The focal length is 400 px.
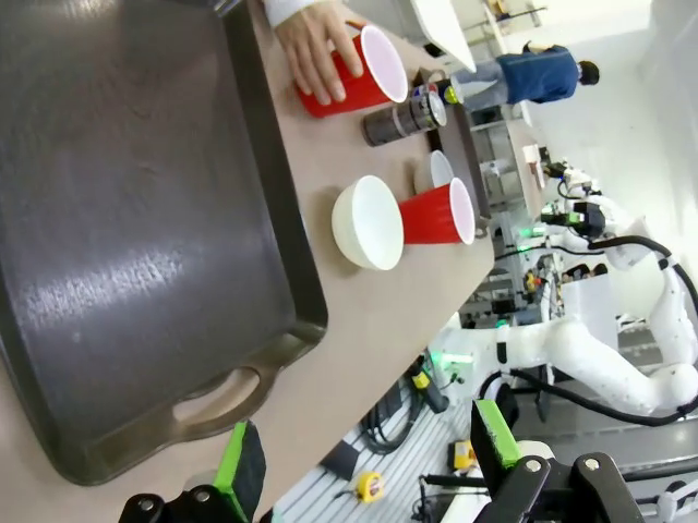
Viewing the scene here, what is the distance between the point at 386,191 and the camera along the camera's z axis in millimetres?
478

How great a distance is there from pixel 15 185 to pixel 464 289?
77.1 cm

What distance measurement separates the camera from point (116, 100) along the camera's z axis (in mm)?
251

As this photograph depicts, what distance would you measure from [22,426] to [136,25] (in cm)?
32.1

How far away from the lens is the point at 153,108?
0.28m

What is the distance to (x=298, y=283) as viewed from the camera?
394 millimetres

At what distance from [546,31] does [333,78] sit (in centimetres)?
363.9

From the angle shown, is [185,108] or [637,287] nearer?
[185,108]

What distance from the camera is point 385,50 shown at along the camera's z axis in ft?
1.40

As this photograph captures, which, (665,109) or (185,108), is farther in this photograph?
(665,109)

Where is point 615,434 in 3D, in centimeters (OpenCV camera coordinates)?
(251.8, 150.5, 278.4)

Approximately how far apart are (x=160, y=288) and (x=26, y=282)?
0.350 ft

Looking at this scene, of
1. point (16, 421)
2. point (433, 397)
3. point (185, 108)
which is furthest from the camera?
point (433, 397)

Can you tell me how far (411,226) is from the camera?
54.5cm

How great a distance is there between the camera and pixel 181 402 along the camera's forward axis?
28.1 cm

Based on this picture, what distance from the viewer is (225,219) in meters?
0.34

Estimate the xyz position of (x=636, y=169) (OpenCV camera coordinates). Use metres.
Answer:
(3.020, -1.028, 3.156)
